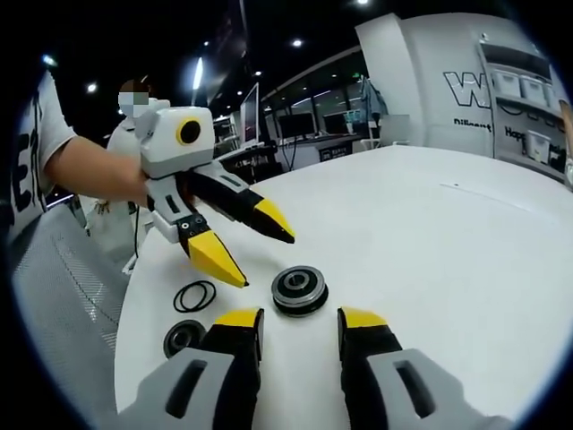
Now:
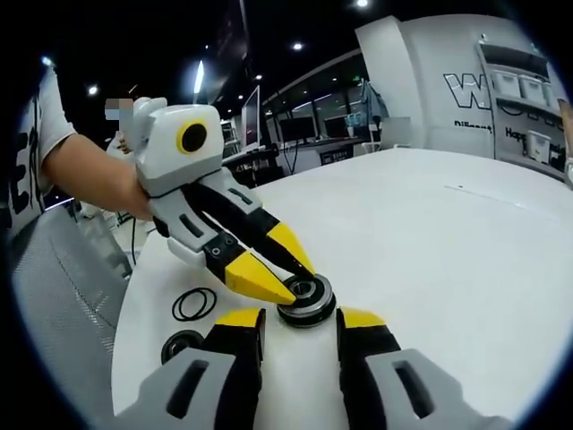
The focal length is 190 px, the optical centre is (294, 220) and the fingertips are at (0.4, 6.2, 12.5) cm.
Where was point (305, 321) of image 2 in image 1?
[298, 310]
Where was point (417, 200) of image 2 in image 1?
[412, 197]
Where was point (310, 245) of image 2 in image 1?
[305, 239]
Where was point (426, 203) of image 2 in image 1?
[421, 201]
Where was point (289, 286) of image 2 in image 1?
[284, 277]
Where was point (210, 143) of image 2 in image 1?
[204, 138]
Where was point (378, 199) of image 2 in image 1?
[373, 195]
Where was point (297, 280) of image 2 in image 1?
[292, 272]
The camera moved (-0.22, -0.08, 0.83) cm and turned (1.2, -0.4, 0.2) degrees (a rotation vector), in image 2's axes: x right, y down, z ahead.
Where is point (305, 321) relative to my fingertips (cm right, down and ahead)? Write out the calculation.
Match in image 1: (298, 310)
Lens distortion: small
Without the rotation = (298, 310) rotated by (-1.2, 0.4, -0.2) degrees = (300, 315)
Shift in y = 315 - 321 = -6 px, too small to triangulate
Depth by eye: about 11.4 cm
Right of the camera: about 0.7 cm
Down from the camera: about 6.8 cm
From the fingertips = (right, down, depth) - fingertips = (0.7, 6.8, 11.4) - (0.4, 6.2, 12.5) = (0.3, 0.6, -1.1) cm
Between the fingers? yes
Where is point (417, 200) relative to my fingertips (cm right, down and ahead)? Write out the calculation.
Match in image 1: (412, 197)
Lens distortion: too large to triangulate
Depth by eye: about 26.3 cm
Right of the camera: about 20.2 cm
Down from the camera: about -3.3 cm
From the fingertips = (right, down, depth) - fingertips = (20.2, -3.3, 26.3) - (0.4, 6.2, 12.5) = (19.8, -9.5, 13.8) cm
Between the fingers? no
